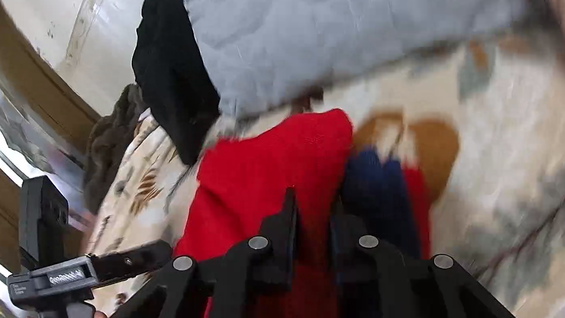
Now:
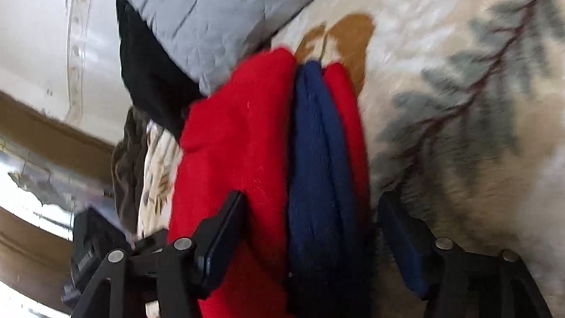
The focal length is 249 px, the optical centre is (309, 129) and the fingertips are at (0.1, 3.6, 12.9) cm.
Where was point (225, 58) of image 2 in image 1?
[268, 93]
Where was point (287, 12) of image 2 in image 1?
[352, 72]
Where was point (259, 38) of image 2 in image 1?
[311, 86]
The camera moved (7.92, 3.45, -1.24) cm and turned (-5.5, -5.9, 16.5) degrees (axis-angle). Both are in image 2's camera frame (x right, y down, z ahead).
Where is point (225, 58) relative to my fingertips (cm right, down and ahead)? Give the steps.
Match in image 1: (268, 93)
Lens distortion: too large to triangulate
Estimated depth: about 30.7 cm
Right of the camera: about -11.1 cm
Down from the camera: about -9.3 cm
Offset = (right, down, depth) - fingertips = (-11.1, -9.3, 30.7) - (0.1, 3.6, 12.9) = (-11.2, -12.9, 17.8) cm
Between the fingers? no
